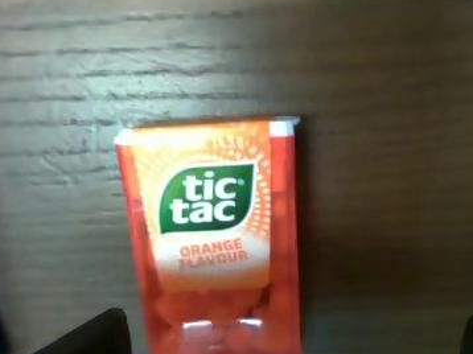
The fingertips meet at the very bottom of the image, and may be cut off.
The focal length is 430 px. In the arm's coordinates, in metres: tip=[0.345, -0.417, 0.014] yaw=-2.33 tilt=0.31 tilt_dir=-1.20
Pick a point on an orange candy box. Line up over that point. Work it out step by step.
Orange candy box: at (217, 247)
Spot straight below the gripper: (285, 324)
Error right in the picture: about -0.016 m
Error up in the picture: about 0.020 m
Picture right, in the arm's axes = (cos(yaw), sin(yaw)) = (cos(-2.33), sin(-2.33)) = (-0.688, -0.725)
Picture up, in the arm's axes = (-sin(yaw), cos(yaw)) = (0.725, -0.688)
Move = error right * picture right + error up * picture up = -0.016 * (-0.688, -0.725) + 0.020 * (0.725, -0.688) = (0.026, -0.002) m
New position = tip + move = (0.345, -0.417) + (0.026, -0.002) = (0.371, -0.419) m
Distance to move = sqrt(0.026^2 + (-0.002)^2) = 0.026 m
Lined up before the move (within 0.02 m)? 0.026 >= 0.02, so no
